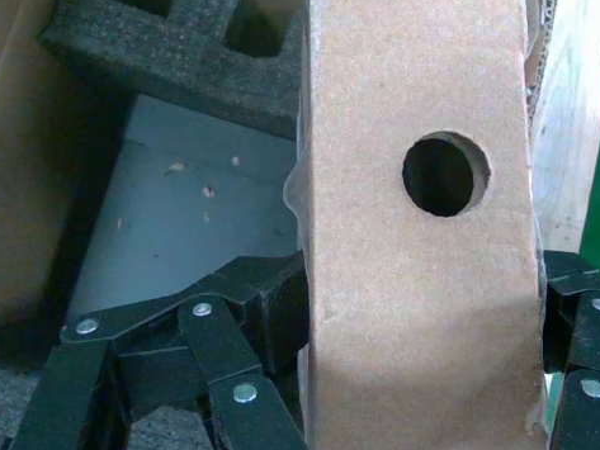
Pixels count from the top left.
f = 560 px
Give me the range from the camera to the surface at <468, 416>. I need it in centimetres. -> about 11.8cm
the camera and the surface at <217, 52> more than 80cm apart? (Y/N) -> N
Find the depth of the surface at <4, 241>. I need it in centimetres. -> about 43.6cm
Please report the distance between the lens and the surface at <291, 122>. I need it in centimetres. -> about 42.3cm
What distance is there between the surface at <415, 443> and the surface at <4, 241> (centimetres)? -> about 39.7cm
Nearer to camera: the surface at <415, 443>, or the surface at <114, 266>? -> the surface at <415, 443>
Find the depth of the surface at <442, 416>. I need it in centimetres. -> about 11.8cm
